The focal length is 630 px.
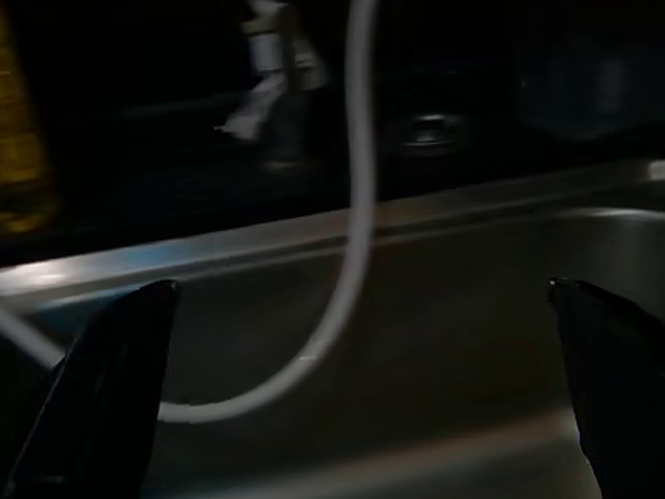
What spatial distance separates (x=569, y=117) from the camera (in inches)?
18.10

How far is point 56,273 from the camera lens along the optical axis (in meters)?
0.406

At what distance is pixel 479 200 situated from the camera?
441 millimetres

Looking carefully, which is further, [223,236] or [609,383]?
[223,236]

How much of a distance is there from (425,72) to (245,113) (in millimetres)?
181

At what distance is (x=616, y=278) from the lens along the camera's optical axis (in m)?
0.438

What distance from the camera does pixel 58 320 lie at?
1.297ft

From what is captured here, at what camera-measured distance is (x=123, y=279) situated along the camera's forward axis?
409 millimetres

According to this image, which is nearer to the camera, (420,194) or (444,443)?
(420,194)

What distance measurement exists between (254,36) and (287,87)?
0.055m

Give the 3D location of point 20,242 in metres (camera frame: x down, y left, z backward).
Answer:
(-0.005, 0.207, -0.408)

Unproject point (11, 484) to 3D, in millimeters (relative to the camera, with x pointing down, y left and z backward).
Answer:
(24, 33, -64)

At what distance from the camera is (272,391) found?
42.0 centimetres

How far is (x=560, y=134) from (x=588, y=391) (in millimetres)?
411

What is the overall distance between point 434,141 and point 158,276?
0.220m

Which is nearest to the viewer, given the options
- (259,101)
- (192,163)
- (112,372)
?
(112,372)

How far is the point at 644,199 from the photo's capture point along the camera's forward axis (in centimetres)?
43.7

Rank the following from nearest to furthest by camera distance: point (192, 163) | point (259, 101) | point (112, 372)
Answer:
point (112, 372) → point (259, 101) → point (192, 163)

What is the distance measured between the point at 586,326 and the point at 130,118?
0.435 metres

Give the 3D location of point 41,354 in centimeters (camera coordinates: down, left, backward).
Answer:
(6.4, 17.9, -38.2)

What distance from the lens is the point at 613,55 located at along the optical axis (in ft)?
1.438

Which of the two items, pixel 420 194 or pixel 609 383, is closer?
pixel 609 383

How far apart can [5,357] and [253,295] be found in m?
0.156
